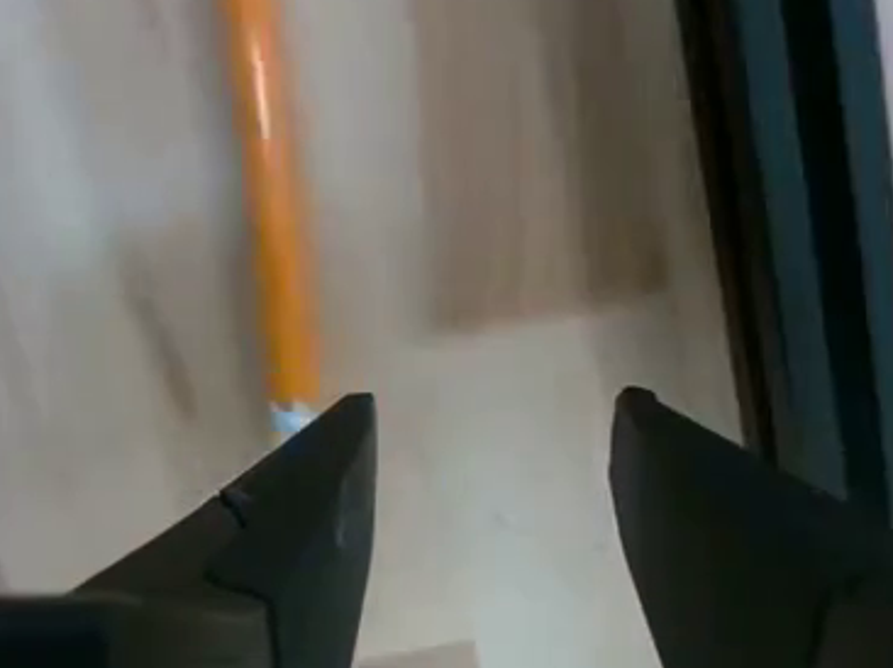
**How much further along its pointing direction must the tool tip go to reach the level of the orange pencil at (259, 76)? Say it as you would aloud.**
Four centimetres.

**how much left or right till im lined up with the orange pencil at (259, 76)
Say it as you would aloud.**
Four centimetres to the left.

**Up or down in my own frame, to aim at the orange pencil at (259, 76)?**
Up.

